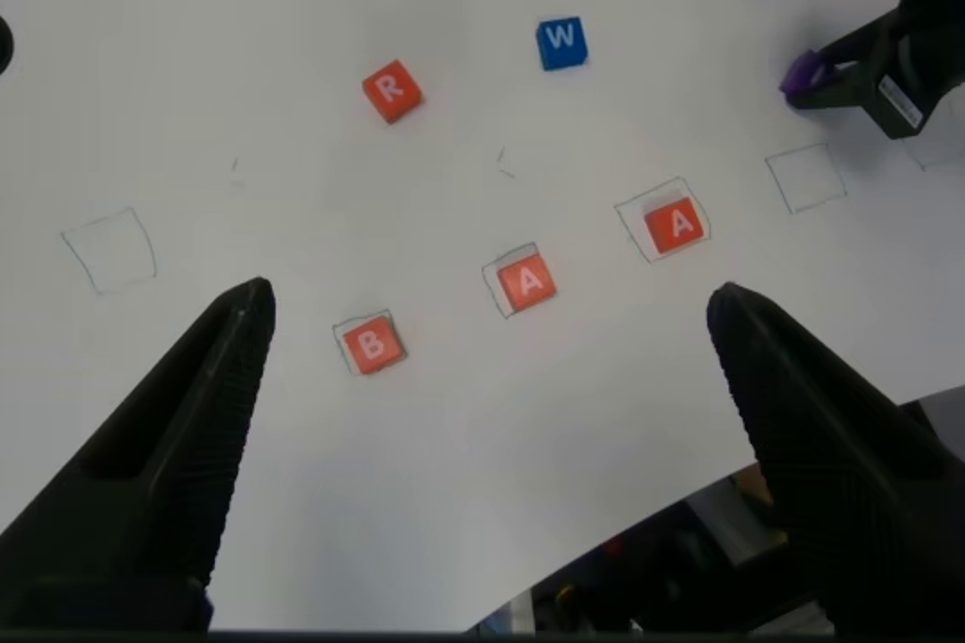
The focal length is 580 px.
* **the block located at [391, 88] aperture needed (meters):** 0.029
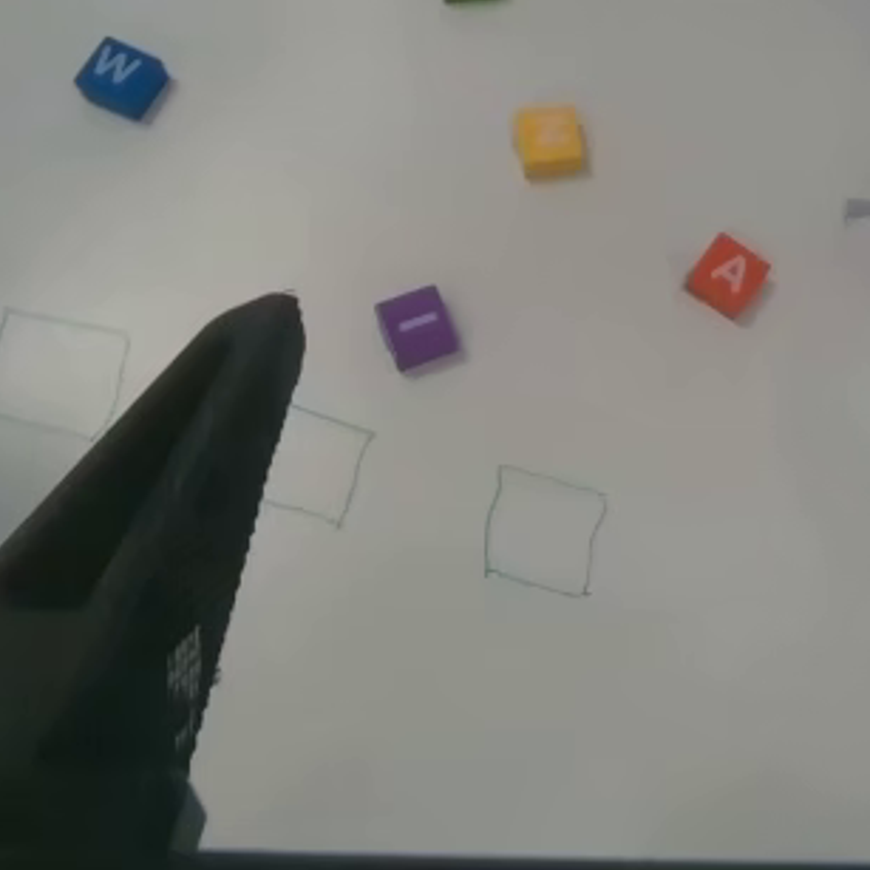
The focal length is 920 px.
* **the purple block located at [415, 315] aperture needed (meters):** 0.030
